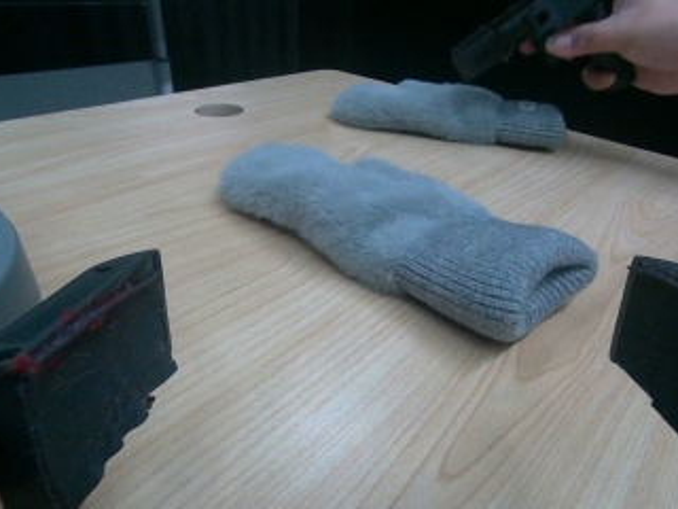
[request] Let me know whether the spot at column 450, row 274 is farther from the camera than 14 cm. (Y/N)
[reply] Y.
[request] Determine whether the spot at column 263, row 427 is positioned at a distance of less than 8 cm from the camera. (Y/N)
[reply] N.
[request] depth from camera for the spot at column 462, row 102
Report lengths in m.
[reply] That's 0.430 m.
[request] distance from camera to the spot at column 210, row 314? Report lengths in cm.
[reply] Approximately 21.0 cm.
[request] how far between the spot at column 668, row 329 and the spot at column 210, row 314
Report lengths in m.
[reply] Just about 0.176 m.
